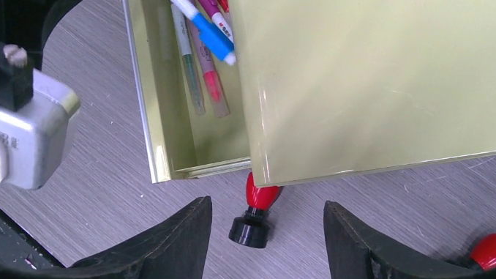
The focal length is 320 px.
Prompt: Tell me whether the blue-capped marker is left or right of the end effector.
Response: Left

Prompt: How far away from the fingertips is the red-and-black caster at (494, 252)? [m]
Response: ~0.28 metres

Prompt: Estimate the camera's range to the blue-capped marker. [m]
Response: ~0.22 metres

